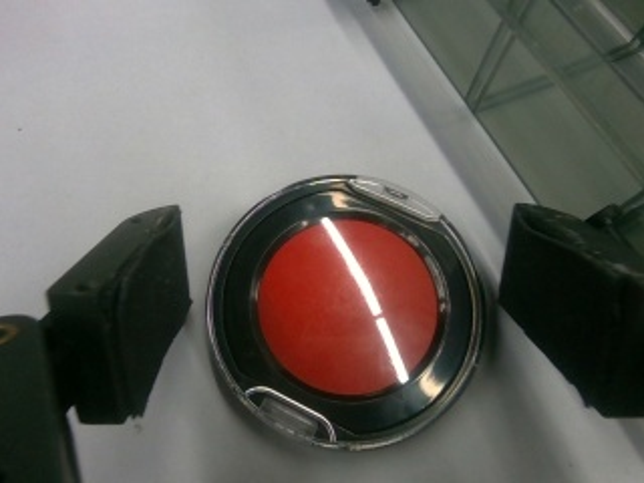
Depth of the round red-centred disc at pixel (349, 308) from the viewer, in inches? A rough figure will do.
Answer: 4 in.
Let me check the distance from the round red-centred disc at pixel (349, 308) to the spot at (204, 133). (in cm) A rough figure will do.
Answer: Roughly 7 cm in a straight line.
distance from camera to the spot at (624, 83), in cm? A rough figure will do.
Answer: Looks like 13 cm.
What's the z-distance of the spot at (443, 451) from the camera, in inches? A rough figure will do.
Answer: Roughly 4 in from the viewpoint.
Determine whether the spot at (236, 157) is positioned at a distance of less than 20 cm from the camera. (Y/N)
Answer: Y
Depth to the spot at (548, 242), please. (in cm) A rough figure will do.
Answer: Roughly 8 cm from the viewpoint.
